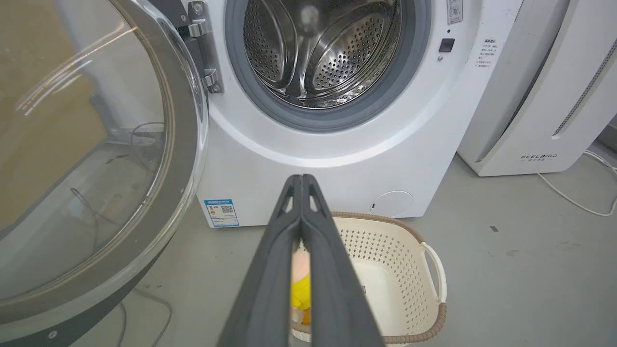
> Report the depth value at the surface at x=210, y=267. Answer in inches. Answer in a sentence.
The depth of the surface at x=210, y=267 is 23.6 in.
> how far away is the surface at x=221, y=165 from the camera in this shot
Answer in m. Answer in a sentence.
The surface at x=221, y=165 sits 0.517 m from the camera.
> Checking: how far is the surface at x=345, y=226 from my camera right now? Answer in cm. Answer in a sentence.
Looking through the camera, the surface at x=345, y=226 is about 54.4 cm away.
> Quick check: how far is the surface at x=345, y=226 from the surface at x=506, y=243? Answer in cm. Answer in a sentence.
The surface at x=506, y=243 lies at a distance from the surface at x=345, y=226 of about 48.8 cm.
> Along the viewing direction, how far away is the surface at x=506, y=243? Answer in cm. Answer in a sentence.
The distance between the lens and the surface at x=506, y=243 is 63.3 cm.
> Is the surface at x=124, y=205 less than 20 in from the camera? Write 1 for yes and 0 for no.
1
